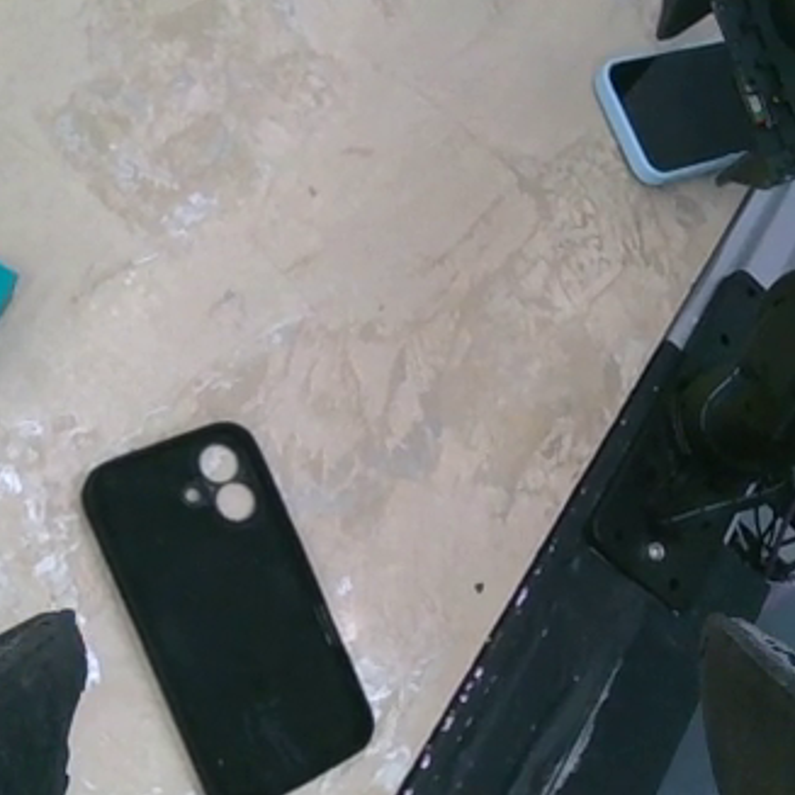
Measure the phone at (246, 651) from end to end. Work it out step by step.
Physical size ≈ 15.1 cm
Edges: (158, 445), (302, 783)
Size in the image = √((302 − 158)² + (783 − 445)²) = 367 px
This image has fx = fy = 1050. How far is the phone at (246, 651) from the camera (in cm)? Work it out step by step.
Depth = focal length × physical size / size in the image = 1050 × 15.1 / 367 = 43.2 cm
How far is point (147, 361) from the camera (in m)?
0.441
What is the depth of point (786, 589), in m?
0.572
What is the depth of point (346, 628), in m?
0.457
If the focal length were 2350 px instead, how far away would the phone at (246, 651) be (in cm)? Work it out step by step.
Depth = focal length × physical size / size in the image = 2350 × 15.1 / 367 = 96.7 cm
